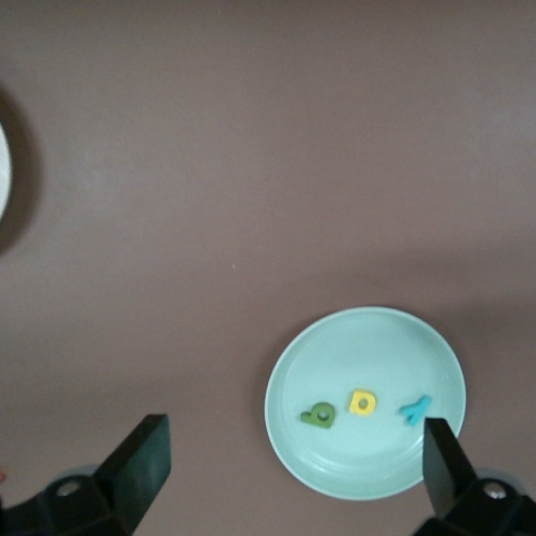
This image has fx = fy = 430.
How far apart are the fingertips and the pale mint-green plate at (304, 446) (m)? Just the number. 0.30
